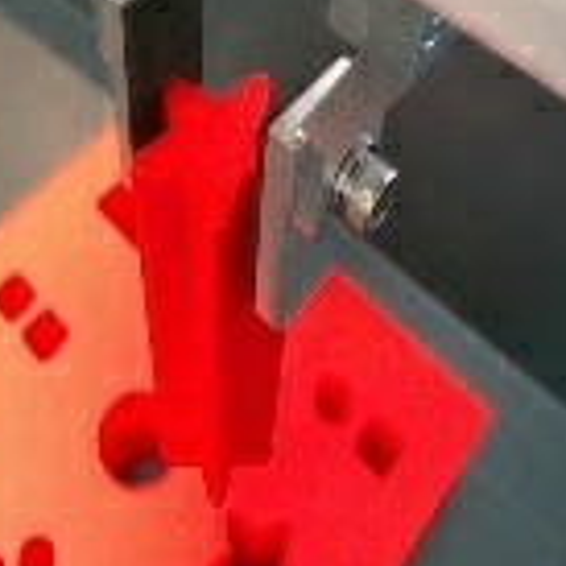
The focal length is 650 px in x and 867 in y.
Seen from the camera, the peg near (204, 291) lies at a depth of 13.9 centimetres.
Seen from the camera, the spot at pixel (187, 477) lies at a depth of 26.8 centimetres.
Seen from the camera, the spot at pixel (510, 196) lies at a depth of 33.8 centimetres.
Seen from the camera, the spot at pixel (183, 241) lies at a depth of 13.9 centimetres.
